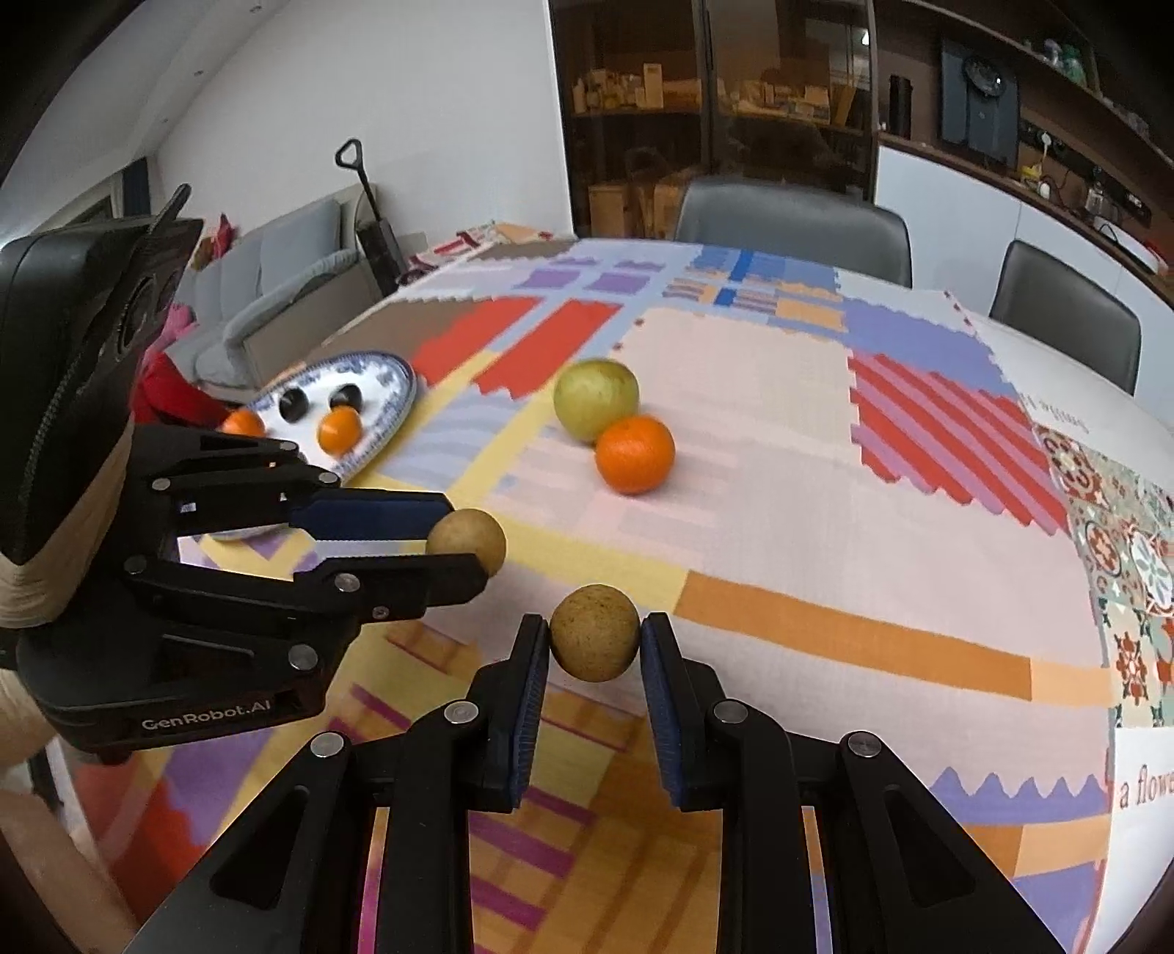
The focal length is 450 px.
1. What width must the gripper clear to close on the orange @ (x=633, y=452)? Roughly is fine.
4 cm
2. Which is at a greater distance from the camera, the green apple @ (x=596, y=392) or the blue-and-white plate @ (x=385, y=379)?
the blue-and-white plate
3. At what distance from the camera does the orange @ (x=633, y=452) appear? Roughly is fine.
22 cm
